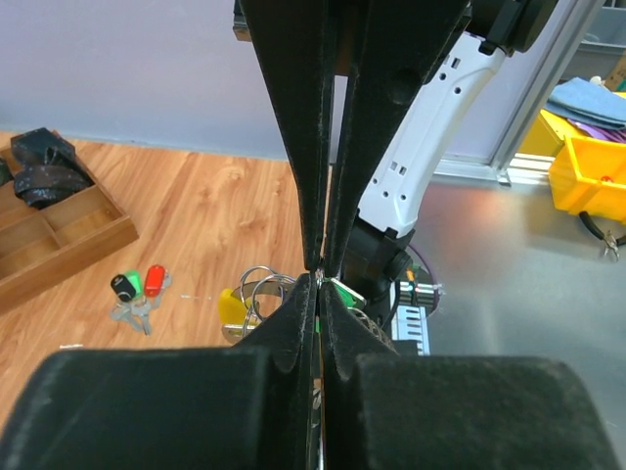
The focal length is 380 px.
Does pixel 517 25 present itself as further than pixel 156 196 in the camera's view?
No

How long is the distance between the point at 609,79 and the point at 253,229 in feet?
4.621

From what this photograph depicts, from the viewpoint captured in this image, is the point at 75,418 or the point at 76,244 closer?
the point at 75,418

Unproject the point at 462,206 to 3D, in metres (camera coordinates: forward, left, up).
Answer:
(0.656, -0.246, 0.056)

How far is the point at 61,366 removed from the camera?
34 mm

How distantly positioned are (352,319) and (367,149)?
47mm

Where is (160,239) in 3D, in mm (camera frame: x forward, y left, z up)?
(568, 236, -1)

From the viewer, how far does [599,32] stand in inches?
72.20

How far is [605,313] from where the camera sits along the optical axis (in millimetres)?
539

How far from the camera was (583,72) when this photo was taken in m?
1.708

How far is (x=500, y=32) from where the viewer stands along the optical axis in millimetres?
318

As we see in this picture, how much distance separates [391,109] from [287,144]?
0.031m

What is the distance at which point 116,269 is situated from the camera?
0.529m

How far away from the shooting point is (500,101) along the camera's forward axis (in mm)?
637

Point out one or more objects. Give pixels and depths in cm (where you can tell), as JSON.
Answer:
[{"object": "red key", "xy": [154, 280], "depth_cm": 51.6}, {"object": "yellow-headed key", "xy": [232, 303]}, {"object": "green key", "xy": [134, 282], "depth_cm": 51.3}]

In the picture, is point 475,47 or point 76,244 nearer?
point 475,47

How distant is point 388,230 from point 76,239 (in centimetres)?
45.0

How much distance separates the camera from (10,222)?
0.559 meters
